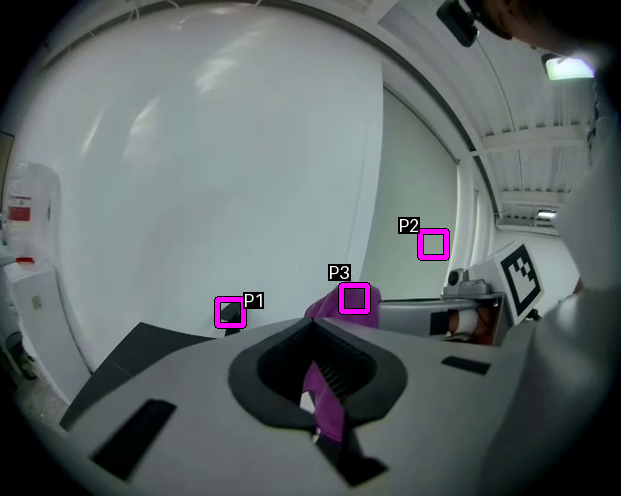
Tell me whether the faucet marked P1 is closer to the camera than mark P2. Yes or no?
yes
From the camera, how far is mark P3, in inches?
It's about 4.9 inches away.
